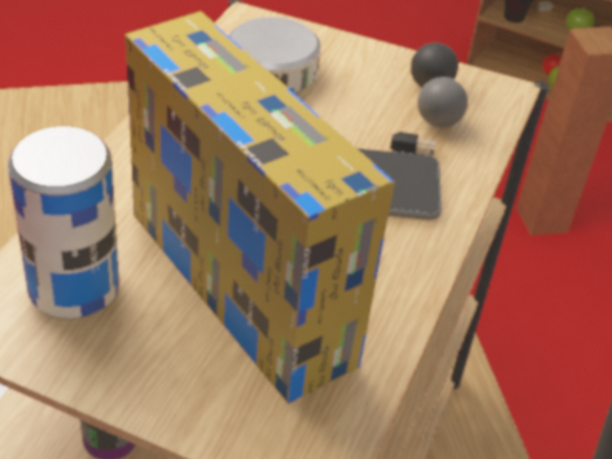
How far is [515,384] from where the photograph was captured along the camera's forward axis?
2.12 m

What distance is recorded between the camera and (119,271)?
72.6 cm

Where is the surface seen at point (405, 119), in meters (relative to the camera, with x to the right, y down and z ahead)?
(0.086, -0.096, 0.889)

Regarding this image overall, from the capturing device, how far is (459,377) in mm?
1220

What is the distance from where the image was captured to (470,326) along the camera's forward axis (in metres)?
1.16

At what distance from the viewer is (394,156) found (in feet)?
2.74

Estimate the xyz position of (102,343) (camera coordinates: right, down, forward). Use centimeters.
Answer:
(-13.8, 7.8, 67.5)

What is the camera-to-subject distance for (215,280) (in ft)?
2.23

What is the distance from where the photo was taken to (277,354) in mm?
638

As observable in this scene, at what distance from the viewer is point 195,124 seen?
0.62 metres
